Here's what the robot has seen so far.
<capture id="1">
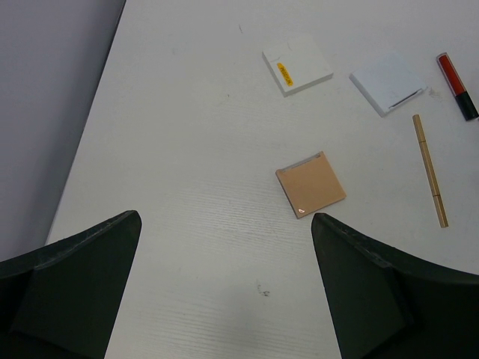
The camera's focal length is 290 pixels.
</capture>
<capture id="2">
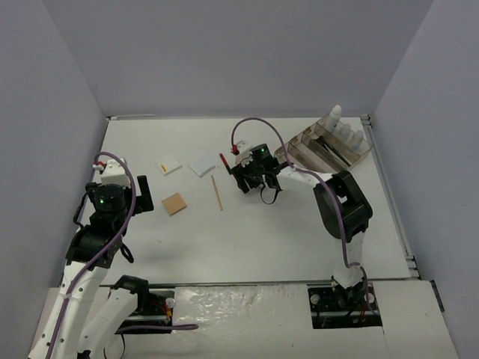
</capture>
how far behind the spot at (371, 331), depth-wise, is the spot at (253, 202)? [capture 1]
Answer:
288mm
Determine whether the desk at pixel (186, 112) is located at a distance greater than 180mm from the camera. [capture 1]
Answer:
Yes
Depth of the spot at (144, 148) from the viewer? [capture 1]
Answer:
399mm
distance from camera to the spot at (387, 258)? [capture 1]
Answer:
85mm
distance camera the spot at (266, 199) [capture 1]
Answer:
374mm
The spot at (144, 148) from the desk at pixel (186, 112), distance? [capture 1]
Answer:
76mm
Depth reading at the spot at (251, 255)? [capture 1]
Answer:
357mm
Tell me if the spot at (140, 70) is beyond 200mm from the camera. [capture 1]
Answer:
Yes
